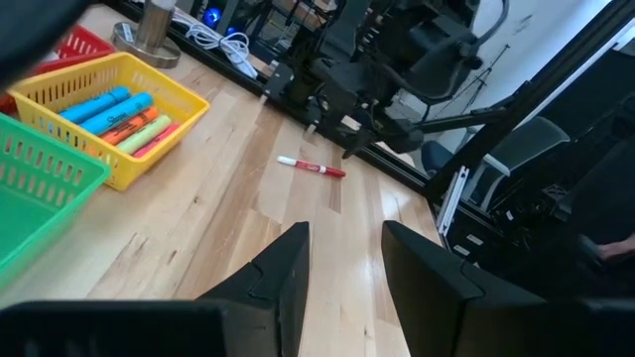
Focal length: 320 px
**Question:** Estimate the camera's range to the marker near (329,172). (in inches)
**Answer:** About 21.6 inches.

